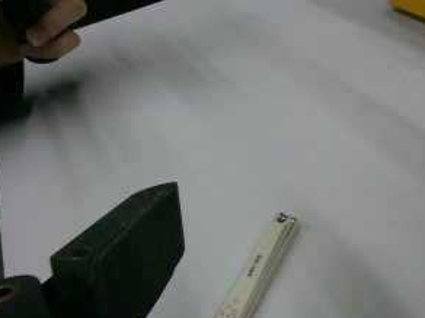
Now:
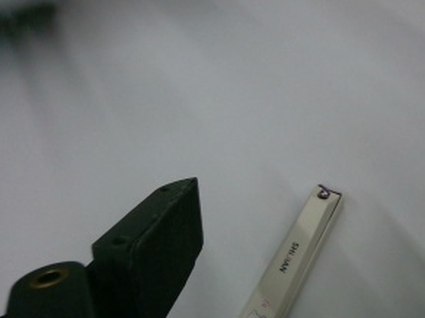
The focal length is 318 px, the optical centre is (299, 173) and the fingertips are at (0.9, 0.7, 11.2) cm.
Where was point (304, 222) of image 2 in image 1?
[266, 240]
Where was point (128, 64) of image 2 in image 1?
[135, 124]
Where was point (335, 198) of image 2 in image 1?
[290, 221]
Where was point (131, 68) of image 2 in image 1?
[137, 127]
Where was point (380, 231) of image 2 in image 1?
[332, 249]
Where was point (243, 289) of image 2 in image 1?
[221, 293]
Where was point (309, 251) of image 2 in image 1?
[270, 261]
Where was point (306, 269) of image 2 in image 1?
[268, 275]
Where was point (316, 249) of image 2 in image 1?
[276, 259]
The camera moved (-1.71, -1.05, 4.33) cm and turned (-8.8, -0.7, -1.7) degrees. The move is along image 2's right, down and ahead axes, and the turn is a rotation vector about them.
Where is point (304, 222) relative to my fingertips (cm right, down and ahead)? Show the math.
In image 1: (266, 240)
Lens distortion: small
With the camera's turn undone = (266, 240) rotated by (8.8, 0.7, 1.7) degrees = (269, 189)
Parallax in x = 269 - 304 = -35 px
Pixels from centre = 269 - 299 = -30 px
Depth = (focal length * move right - pixels from centre * move ahead) / parallax = (318 * (-1.71) - (-30) * 4.33) / (-35) = (-543.78 - (-129.9)) / (-35) = -413.88 / (-35) = 11.8 cm
Right of the camera = (x - centre x) * depth / focal length = (304 - 299) * 11.8 / 318 = 0.2 cm
Down from the camera = (y - centre y) * depth / focal length = (222 - 173) * 11.8 / 318 = 1.8 cm
From the fingertips = (right, down, depth) - fingertips = (0.2, 1.8, 11.8) - (0.9, 0.7, 11.2) = (-0.7, 1.1, 0.6) cm
Is that point where the fingertips would close? maybe
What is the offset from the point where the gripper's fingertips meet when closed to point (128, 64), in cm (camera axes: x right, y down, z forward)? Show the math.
In image 1: (135, 124)
Lens distortion: small
With the camera's turn undone = (135, 124) rotated by (8.8, 0.7, 1.7) degrees = (136, 68)
Parallax in x = 136 - 128 = 8 px, too small to triangulate
Depth by eye ≈ 19.6 cm
Right of the camera = (x - centre x) * depth / focal length = (128 - 299) * 19.6 / 318 = -10.5 cm
Down from the camera = (y - centre y) * depth / focal length = (64 - 173) * 19.6 / 318 = -6.7 cm
From the fingertips = (right, down, depth) - fingertips = (-10.5, -6.7, 19.6) - (0.9, 0.7, 11.2) = (-11.4, -7.4, 8.4) cm
Is that point where the fingertips would close? no
